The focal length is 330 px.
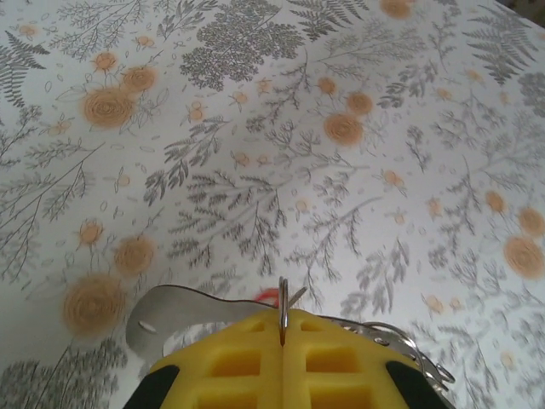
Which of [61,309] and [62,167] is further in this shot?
[62,167]

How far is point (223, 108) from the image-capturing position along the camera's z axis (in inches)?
12.45

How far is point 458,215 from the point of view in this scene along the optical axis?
307 mm

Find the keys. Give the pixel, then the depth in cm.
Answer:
[174, 311], 23.6 cm

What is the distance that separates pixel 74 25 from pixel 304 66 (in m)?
0.237

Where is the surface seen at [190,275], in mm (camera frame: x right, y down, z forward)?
(-64, 53, 249)

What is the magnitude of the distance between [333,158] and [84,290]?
23.1cm

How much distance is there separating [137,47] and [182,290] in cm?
24.8

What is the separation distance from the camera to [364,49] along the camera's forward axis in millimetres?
380

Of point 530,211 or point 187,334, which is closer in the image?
point 187,334

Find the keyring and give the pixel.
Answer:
(283,294)

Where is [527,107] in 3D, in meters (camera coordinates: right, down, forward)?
(0.293, -0.113, 0.382)

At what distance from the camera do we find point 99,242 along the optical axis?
249 mm

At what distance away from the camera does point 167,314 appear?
0.235 m

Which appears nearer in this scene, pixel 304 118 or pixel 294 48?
pixel 304 118

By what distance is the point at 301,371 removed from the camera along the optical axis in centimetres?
6.2

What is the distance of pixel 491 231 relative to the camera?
1.002 feet

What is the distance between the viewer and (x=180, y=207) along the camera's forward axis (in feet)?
0.884

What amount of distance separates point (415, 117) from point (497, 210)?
0.400 feet
